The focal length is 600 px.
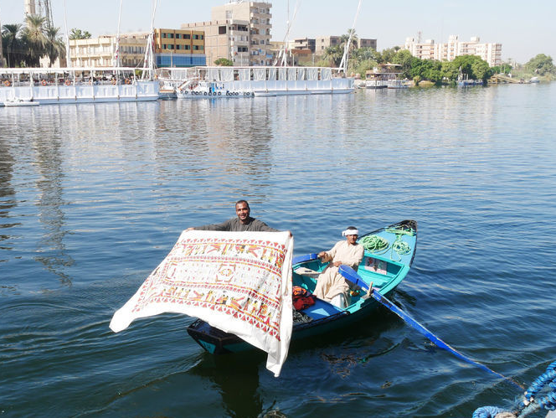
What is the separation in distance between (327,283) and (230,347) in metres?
3.07

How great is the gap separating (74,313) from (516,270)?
11905mm

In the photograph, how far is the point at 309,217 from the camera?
22597 mm

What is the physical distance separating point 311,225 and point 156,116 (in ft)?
177

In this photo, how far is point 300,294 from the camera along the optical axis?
12.3 meters

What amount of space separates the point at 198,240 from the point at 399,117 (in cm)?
6127

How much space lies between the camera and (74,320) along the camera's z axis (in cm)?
1242

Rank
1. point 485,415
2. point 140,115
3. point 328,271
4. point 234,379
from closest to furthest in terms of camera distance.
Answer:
point 485,415
point 234,379
point 328,271
point 140,115

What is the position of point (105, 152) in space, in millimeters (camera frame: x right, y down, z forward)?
(-11773, -3904, 40134)

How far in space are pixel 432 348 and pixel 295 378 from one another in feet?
10.7

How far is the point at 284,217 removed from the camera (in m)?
22.5

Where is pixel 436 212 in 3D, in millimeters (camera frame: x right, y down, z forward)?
(6167, 157, 24051)

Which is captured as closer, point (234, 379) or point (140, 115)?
point (234, 379)

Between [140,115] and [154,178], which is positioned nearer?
[154,178]

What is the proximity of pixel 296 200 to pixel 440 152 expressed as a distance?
18.8m

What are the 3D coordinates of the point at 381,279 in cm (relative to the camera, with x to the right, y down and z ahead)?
(246, 170, 1451)

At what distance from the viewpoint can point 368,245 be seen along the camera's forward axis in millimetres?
15628

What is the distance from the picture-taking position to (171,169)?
33194mm

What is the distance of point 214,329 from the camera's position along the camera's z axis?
33.9ft

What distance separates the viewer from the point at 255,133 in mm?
52828

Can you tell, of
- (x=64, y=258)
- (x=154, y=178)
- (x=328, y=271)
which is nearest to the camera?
(x=328, y=271)

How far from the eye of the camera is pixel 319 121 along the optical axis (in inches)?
2589

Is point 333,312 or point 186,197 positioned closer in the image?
point 333,312
